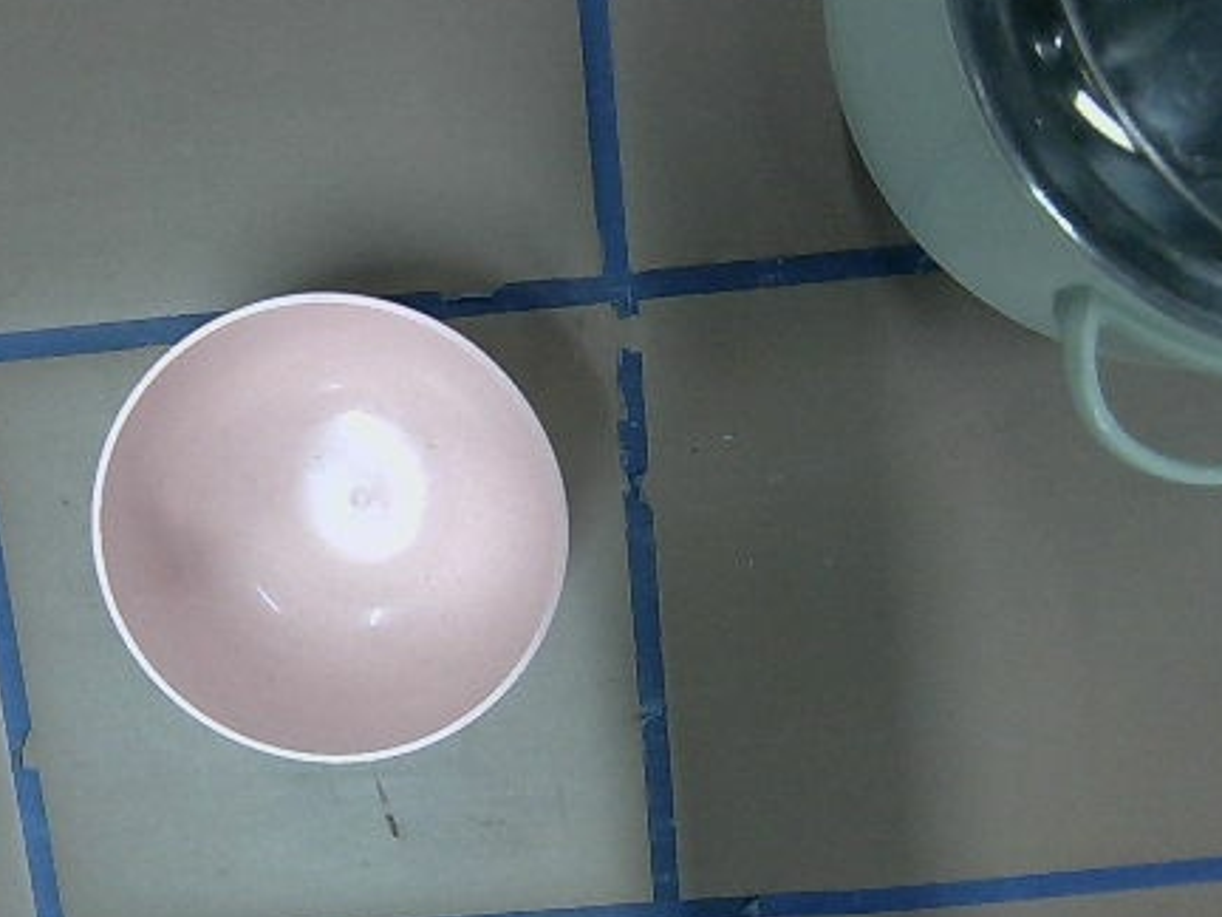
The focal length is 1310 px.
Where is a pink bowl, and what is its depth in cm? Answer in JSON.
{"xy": [329, 493], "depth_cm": 46.6}
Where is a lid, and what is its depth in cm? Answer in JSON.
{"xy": [1172, 12], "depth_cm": 39.2}
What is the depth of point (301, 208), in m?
0.455
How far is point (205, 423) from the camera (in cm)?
44.2
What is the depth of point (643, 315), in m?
0.458
